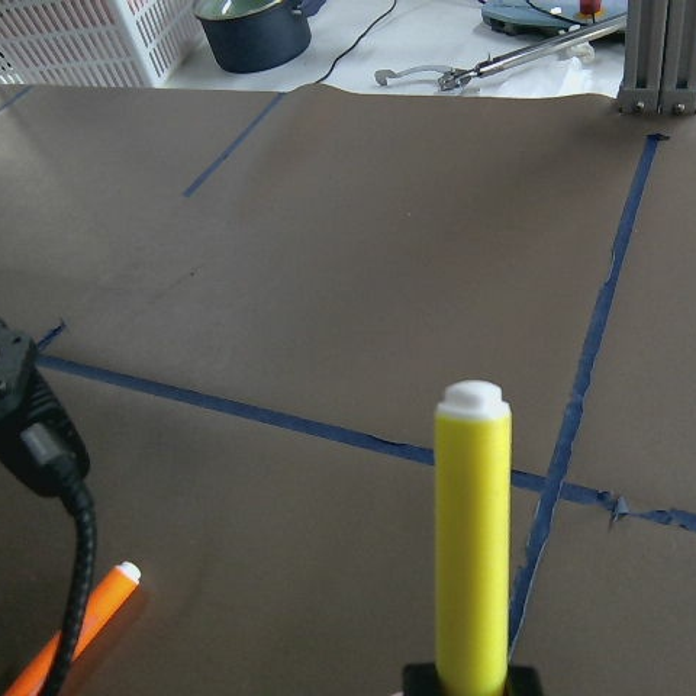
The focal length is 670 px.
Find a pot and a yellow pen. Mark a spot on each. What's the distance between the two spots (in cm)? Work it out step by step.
Pot: pixel (254, 35), depth ≈ 99.5 cm
Yellow pen: pixel (473, 412), depth ≈ 12.6 cm
Offset across the image ≈ 53.3 cm
Depth offset = 99.5 - 12.6 = 86.9 cm
Straight-line distance = √(offset across the image² + depth offset²) = √(53.3² + 86.9²) = 101.9 cm
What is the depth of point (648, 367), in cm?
39.9
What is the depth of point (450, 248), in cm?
50.6
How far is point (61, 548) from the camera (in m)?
0.383
